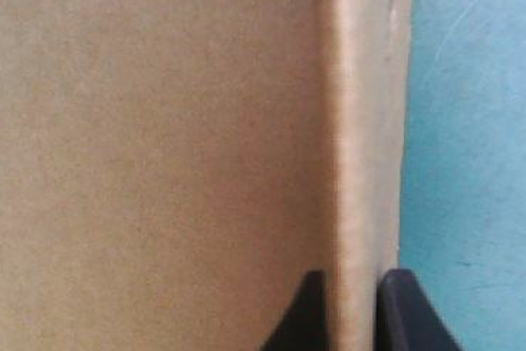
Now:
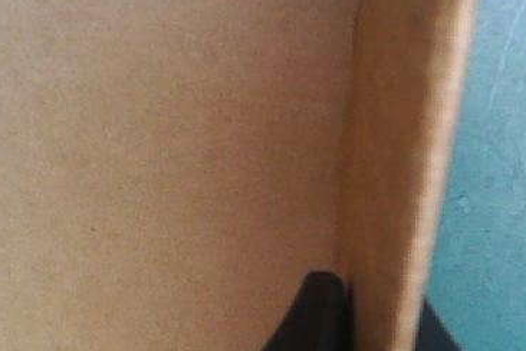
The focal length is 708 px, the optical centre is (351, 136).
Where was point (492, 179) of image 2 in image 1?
[411, 140]
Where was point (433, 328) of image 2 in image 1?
on the gripper
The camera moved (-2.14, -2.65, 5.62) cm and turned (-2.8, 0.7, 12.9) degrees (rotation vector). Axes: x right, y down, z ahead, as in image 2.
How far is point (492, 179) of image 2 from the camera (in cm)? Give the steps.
Same point in image 1: (411, 140)
Lens distortion: small
With the camera's turn undone = (411, 140) rotated by (2.8, -0.7, -12.9) degrees = (398, 93)
Parallax in x = 398 - 492 = -94 px
Pixels from centre = 398 - 351 = 47 px
Depth = (focal length * move right - pixels from centre * move ahead) / parallax = (708 * (-2.14) - 47 * 5.62) / (-94) = (-1515.12 - 264.14) / (-94) = -1779.26 / (-94) = 18.9 cm
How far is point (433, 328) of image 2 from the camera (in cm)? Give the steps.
Same point in image 1: it moves with the camera, so can't triangulate
Depth ~ 9.9 cm
